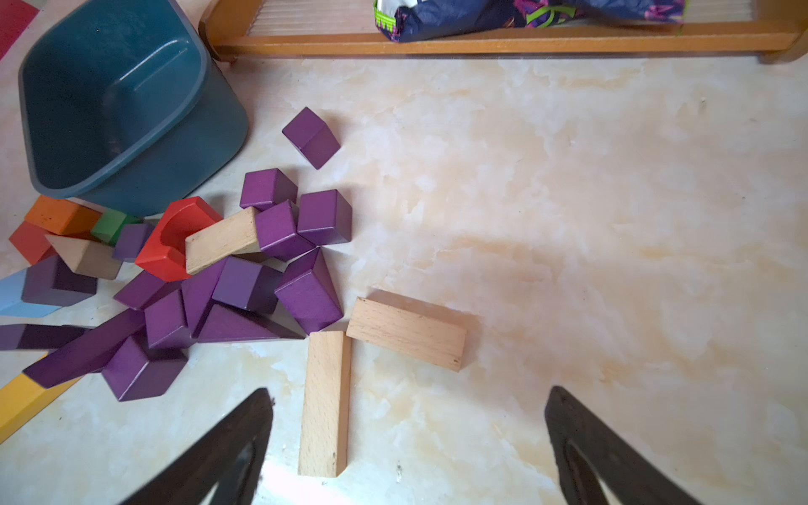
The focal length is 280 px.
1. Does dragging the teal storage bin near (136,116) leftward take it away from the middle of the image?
Yes.
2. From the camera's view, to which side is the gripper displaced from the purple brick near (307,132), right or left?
Right.
